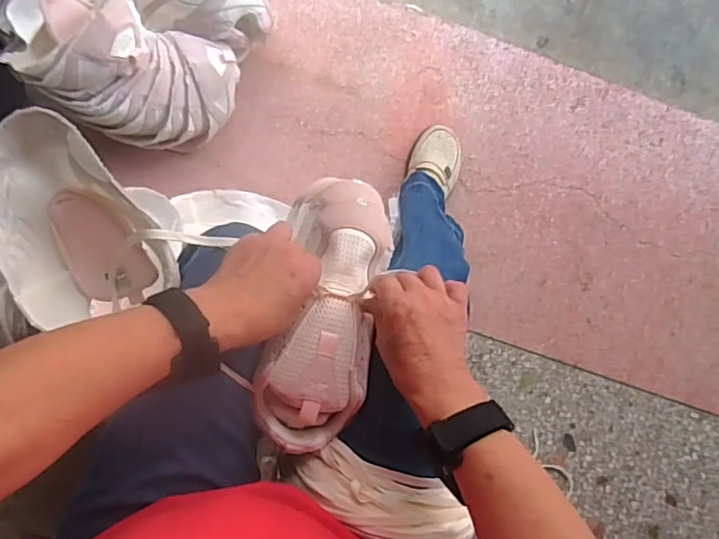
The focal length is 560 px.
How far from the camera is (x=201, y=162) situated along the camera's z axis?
3.077 feet

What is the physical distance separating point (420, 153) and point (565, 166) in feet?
0.932

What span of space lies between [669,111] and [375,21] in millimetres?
577

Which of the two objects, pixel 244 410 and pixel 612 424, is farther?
pixel 612 424

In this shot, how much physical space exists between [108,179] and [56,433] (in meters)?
0.242

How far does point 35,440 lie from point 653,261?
104.9 centimetres

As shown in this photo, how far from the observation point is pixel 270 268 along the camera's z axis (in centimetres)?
42.0

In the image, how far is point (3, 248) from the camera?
499 mm

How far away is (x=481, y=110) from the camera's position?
1044 millimetres

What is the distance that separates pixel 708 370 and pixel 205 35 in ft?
3.408

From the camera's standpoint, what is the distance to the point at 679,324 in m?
1.063

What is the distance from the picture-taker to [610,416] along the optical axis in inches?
39.94

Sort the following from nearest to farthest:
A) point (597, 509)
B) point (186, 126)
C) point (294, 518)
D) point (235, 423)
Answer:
point (294, 518) < point (235, 423) < point (186, 126) < point (597, 509)

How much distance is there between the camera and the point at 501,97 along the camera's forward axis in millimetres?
1052

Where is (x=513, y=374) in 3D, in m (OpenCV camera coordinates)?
(0.264, 0.185, 0.984)

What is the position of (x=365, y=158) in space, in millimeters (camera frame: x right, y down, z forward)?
(7, -187, 989)

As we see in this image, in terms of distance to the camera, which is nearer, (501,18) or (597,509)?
(597,509)

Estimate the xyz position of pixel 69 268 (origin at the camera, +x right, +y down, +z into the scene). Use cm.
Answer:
(-28.5, 0.0, 53.7)

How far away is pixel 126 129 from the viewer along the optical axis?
847 mm

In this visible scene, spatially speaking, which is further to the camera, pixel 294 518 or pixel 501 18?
pixel 501 18

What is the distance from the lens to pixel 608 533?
996mm

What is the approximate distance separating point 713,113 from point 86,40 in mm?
1114

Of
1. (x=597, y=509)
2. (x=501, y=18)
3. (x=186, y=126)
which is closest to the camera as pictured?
(x=186, y=126)
